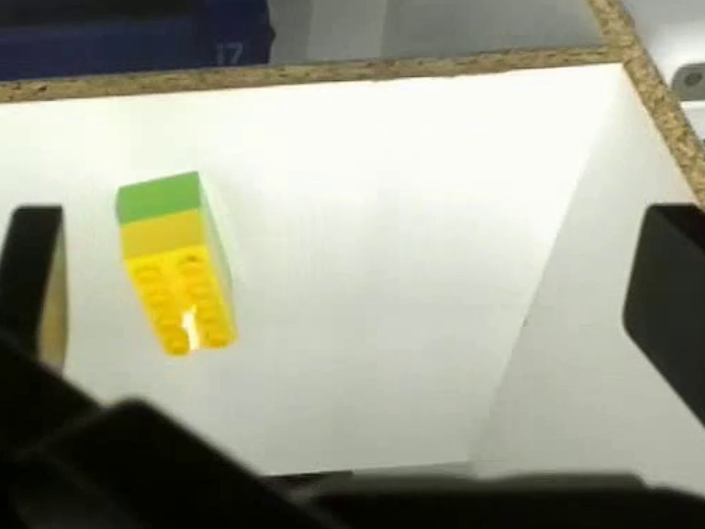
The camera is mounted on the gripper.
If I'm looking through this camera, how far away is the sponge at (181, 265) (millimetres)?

Maybe 360mm.

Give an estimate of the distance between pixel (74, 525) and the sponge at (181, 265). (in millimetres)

The distance is about 271mm.

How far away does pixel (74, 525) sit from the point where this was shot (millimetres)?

It's about 92mm away.

